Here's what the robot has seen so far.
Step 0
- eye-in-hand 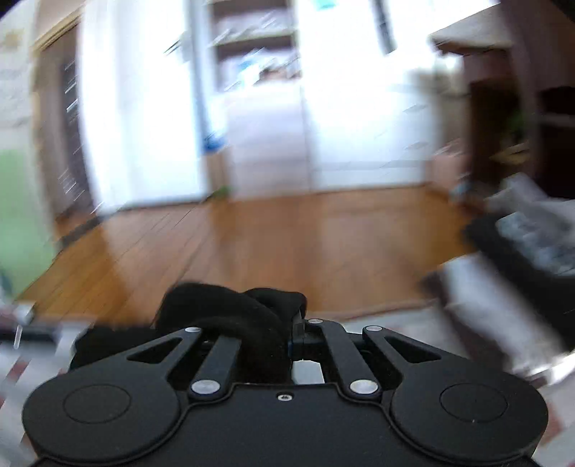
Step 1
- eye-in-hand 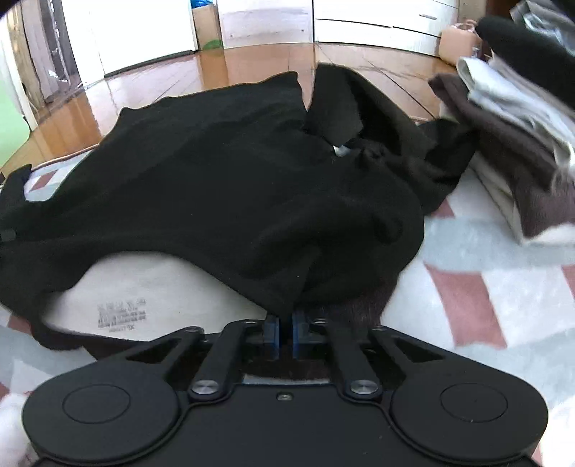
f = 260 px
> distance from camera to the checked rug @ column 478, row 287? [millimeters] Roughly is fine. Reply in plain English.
The depth is 175 mm.
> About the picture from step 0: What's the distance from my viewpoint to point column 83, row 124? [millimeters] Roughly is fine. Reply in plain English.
Somewhere near 1366 mm.
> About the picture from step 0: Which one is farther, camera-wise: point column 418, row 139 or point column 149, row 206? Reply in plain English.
It's point column 149, row 206.
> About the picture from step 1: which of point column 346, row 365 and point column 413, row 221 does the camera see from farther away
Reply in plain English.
Point column 413, row 221 is further.
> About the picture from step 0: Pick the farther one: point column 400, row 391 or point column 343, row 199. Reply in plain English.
Point column 343, row 199, it's more distant.
